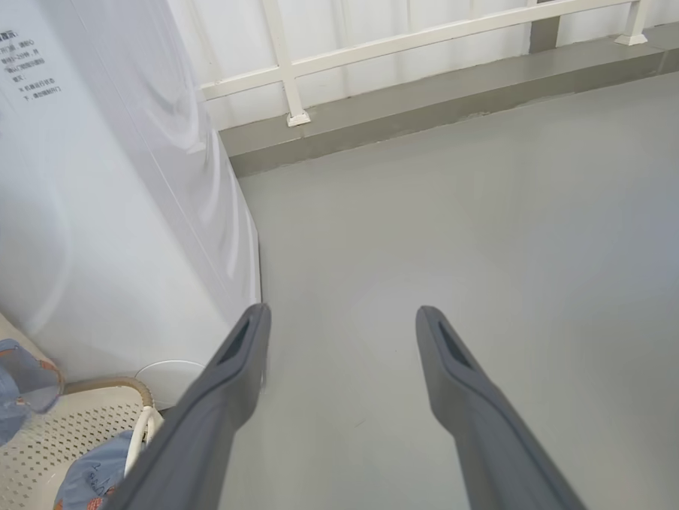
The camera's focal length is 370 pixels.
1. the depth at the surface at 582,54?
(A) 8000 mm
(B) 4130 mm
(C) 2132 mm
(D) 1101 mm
(D)
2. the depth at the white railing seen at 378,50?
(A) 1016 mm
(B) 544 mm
(A)
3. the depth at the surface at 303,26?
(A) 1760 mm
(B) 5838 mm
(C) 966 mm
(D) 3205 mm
(C)
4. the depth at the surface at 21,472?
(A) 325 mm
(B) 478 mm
(B)
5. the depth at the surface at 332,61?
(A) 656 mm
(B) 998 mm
(B)
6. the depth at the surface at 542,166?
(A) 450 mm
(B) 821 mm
(B)
